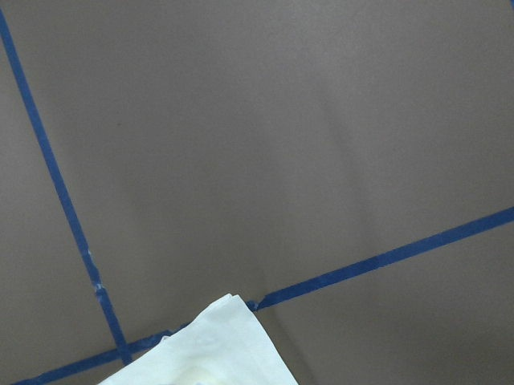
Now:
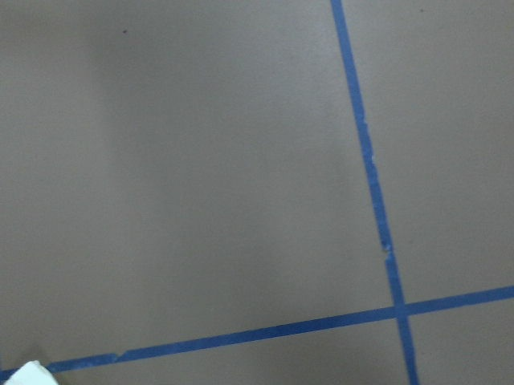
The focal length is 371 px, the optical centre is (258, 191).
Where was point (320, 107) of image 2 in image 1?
out of view
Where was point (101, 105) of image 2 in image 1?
[169, 20]
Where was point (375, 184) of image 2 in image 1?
out of view
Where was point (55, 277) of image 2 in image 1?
[161, 231]
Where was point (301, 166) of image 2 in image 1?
[434, 38]
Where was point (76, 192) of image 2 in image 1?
[163, 130]
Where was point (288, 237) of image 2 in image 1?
[434, 128]
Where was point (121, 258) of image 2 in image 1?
[234, 193]
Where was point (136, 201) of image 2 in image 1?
[236, 125]
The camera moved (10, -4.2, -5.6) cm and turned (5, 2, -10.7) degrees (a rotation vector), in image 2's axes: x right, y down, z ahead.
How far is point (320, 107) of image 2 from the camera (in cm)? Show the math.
Match in image 1: out of view, so can't triangulate
Depth ≈ 35.3 cm
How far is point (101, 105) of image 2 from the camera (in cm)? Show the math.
Match in image 1: (169, 20)
Lens distortion: small
With the camera's turn undone = (169, 20) rotated by (-5, -2, 10.7) degrees = (188, 42)
Disparity in x = 188 - 101 = 87 px
Pixels from centre = 188 - 258 = -70 px
Depth = (focal length · move right - pixels from centre · move ahead) / disparity = (371 · 10 - (-70) · (-5.6)) / 87 = (3710 - 392) / 87 = 3318 / 87 = 38.1 cm
